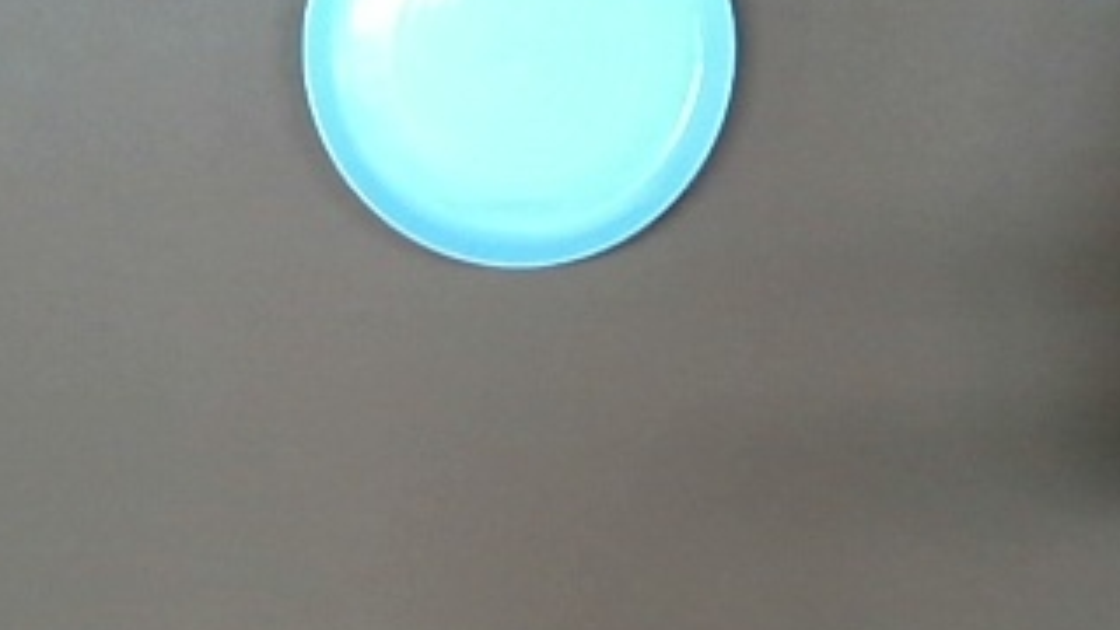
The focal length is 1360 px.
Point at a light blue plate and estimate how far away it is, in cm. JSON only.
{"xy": [516, 26], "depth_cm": 58.8}
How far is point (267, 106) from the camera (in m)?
0.61
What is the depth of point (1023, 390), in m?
0.61
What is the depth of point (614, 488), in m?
0.63
